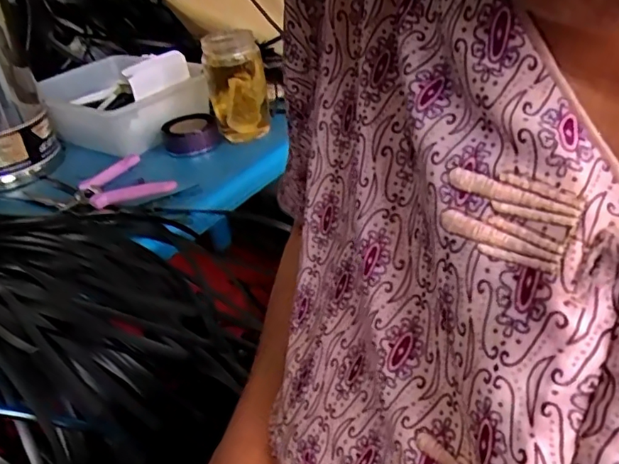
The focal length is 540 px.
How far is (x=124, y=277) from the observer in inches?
21.80

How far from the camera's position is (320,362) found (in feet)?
0.741

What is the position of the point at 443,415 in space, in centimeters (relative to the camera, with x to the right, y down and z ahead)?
(4.1, 5.7, 16.7)

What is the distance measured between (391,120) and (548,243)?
0.087 m

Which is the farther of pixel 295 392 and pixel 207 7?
pixel 207 7

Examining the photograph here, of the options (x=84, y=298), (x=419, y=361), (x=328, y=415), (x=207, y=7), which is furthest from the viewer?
(x=207, y=7)

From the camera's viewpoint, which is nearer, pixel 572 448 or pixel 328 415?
pixel 572 448

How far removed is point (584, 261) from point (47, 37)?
113.4 centimetres

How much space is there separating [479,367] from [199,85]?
0.766m

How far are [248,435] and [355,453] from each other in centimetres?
9.3

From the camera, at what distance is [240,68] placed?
0.728 m

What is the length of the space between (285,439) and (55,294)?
35.5cm

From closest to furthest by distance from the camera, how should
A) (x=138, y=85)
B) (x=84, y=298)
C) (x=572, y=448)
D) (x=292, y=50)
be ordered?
(x=572, y=448)
(x=292, y=50)
(x=84, y=298)
(x=138, y=85)

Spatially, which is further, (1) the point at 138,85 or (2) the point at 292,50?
(1) the point at 138,85

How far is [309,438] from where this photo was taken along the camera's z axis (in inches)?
8.48

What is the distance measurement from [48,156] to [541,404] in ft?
2.589

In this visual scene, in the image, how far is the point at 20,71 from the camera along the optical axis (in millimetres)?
739

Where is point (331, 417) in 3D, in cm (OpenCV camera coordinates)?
(0.9, 7.2, 20.9)

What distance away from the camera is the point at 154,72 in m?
0.763

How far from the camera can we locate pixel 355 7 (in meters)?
0.222

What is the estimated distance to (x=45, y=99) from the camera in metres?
0.791

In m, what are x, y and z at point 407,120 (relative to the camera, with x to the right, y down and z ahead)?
(0.036, -0.041, 0.198)

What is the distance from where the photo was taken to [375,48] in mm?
204
